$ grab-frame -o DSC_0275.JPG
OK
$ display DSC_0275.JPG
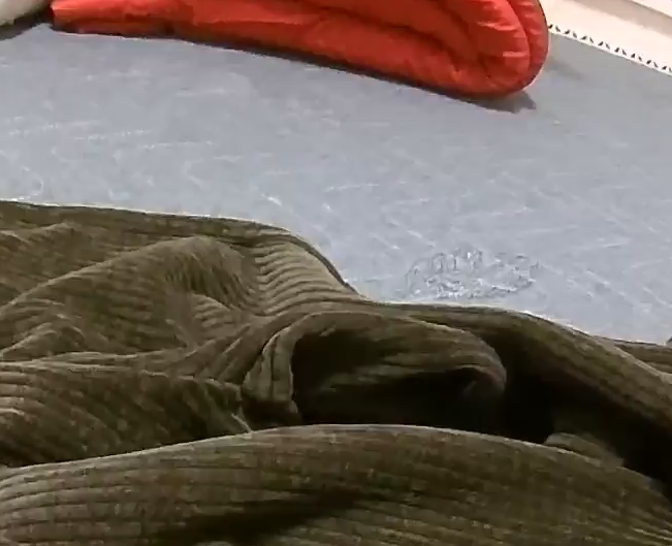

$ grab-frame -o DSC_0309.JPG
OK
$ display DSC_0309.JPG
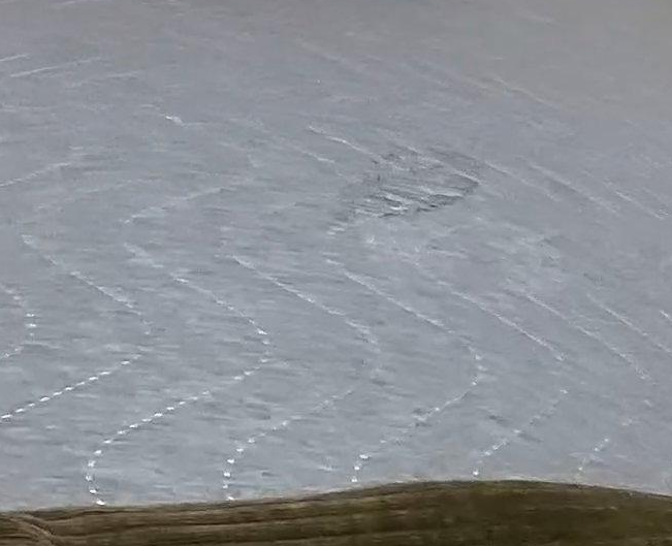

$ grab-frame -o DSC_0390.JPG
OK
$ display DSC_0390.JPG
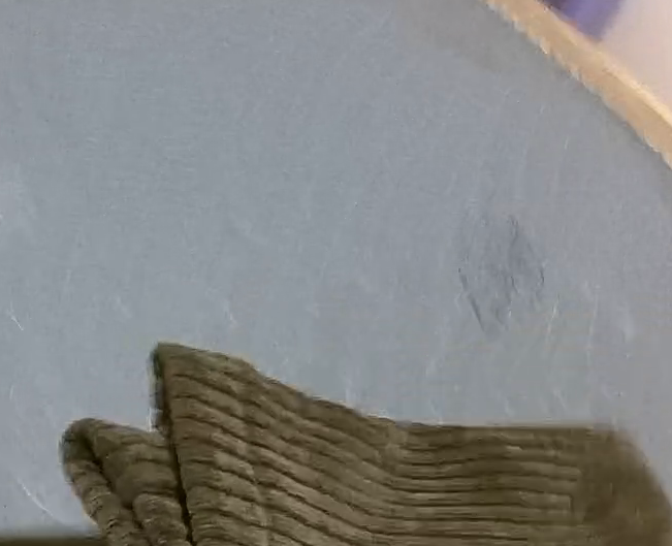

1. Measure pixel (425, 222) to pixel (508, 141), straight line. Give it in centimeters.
22.8cm
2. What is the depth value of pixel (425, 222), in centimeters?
49.4cm
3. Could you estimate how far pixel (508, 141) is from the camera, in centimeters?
67.9cm
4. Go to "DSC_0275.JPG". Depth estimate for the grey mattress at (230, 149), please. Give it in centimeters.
68.0cm
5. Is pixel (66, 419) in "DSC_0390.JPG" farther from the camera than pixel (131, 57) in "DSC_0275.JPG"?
no
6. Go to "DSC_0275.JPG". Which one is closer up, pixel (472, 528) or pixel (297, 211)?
pixel (472, 528)
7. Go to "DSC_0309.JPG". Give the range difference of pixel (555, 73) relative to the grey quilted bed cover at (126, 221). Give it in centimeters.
33.1cm
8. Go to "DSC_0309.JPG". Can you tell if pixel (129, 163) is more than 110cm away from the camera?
no
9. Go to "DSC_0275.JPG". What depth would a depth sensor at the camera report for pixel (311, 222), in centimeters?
59.4cm
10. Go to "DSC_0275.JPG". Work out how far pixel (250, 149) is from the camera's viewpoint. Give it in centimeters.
68.6cm
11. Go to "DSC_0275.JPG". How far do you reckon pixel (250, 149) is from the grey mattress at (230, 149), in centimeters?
1.8cm
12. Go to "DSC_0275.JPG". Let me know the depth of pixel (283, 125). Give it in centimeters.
74.7cm
